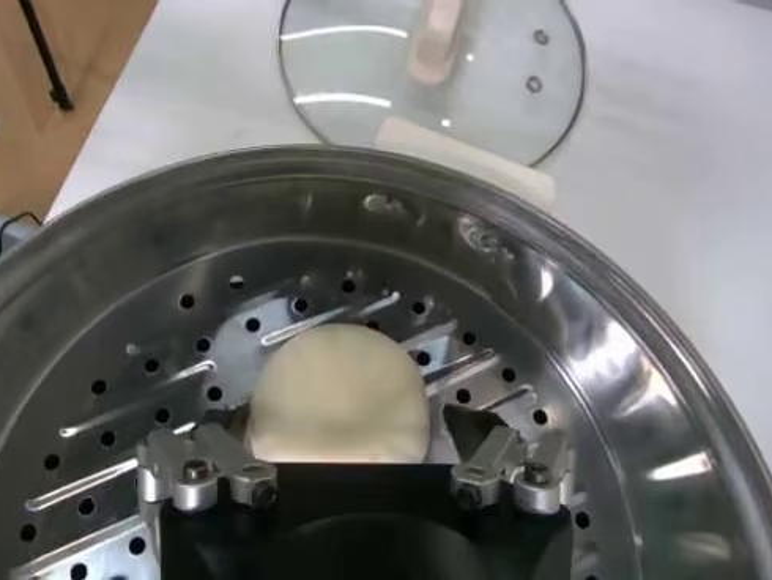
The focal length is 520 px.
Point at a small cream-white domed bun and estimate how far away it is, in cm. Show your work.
Location: (336, 394)
Endpoints: (252, 393), (426, 393)
Apparent size = 426 - 252 = 174 px
Actual size ~ 7.0 cm
Depth = focal length * actual size / apparent size = 520 * 7.0 / 174 = 20.9 cm
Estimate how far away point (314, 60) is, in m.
0.46
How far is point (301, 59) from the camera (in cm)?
46.3
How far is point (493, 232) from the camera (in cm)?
20.5
